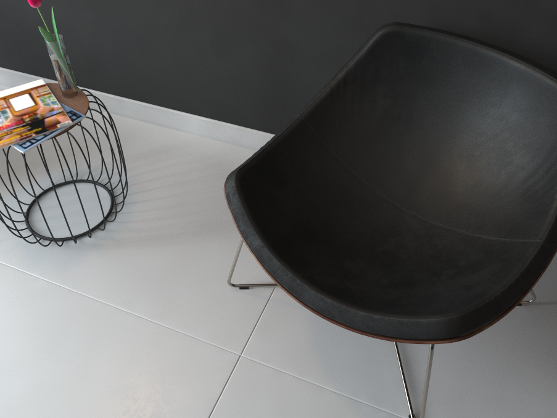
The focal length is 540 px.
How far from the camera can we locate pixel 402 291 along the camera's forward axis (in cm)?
132

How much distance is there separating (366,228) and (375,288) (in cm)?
24

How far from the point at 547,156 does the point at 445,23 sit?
0.51m

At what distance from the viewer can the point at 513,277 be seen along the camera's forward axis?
3.94ft

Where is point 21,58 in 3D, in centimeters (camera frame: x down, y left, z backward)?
(-68, 116, -240)

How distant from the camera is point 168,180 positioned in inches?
82.0

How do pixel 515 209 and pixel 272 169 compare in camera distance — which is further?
pixel 272 169

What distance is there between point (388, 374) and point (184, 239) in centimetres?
79

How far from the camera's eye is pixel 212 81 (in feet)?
6.78

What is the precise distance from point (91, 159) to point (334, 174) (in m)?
1.09

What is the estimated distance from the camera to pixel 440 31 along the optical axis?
150cm

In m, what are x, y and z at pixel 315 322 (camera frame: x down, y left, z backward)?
(0.33, -0.11, -1.64)

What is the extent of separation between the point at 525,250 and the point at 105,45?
1.72m

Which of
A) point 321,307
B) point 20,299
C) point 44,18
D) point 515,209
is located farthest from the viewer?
point 44,18

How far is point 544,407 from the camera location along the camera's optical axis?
4.80ft

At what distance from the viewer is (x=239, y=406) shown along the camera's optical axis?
146cm

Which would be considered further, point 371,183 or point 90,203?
point 90,203

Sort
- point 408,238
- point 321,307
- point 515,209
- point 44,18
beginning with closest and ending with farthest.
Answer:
point 321,307 < point 515,209 < point 408,238 < point 44,18

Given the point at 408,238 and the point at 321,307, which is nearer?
the point at 321,307

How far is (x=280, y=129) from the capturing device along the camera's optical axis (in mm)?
2096

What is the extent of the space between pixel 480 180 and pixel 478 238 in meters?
0.18

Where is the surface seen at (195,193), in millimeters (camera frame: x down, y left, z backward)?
(-59, 310, -2037)

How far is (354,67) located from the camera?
62.2 inches
